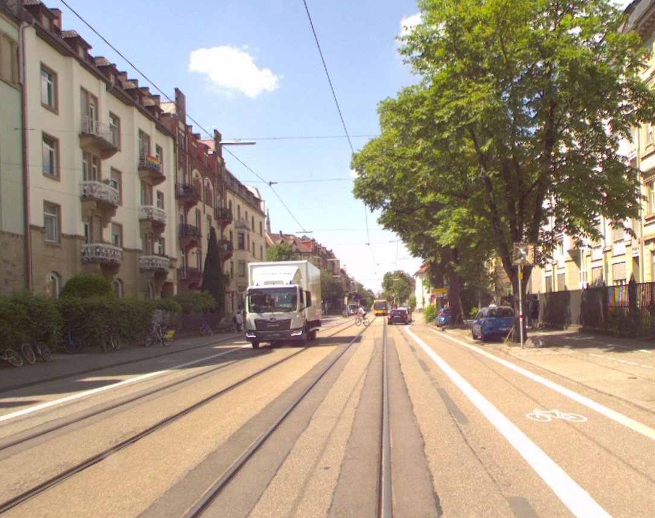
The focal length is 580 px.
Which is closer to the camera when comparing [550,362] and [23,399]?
[23,399]

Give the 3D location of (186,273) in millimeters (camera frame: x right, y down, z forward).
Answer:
(-12061, 1415, 52163)

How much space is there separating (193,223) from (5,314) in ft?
121

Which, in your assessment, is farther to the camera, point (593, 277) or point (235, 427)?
point (593, 277)

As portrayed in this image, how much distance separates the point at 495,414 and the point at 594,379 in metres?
4.63

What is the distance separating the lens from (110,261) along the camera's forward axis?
3497 cm

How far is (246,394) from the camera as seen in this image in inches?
407

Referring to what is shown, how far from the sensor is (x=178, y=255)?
50.0m

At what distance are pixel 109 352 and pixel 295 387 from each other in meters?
14.6

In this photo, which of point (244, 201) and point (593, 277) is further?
point (244, 201)

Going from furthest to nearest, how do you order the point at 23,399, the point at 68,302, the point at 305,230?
the point at 305,230 > the point at 68,302 > the point at 23,399

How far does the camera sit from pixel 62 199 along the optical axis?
33.2 metres

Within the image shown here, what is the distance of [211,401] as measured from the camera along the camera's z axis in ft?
31.8

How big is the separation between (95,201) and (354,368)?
25.0 meters

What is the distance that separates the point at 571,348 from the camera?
1746 cm

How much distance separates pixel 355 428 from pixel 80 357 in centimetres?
1687

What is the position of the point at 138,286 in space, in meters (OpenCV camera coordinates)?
(-12.72, 2.01, 41.05)

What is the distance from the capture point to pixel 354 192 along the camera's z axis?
125 ft

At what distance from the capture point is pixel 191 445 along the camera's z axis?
654cm

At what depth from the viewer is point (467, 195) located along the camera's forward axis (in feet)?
71.5

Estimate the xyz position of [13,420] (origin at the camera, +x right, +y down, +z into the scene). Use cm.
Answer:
(-470, 244, 907)

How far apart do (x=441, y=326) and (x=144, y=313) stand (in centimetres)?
2039

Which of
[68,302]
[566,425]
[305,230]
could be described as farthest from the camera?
[305,230]
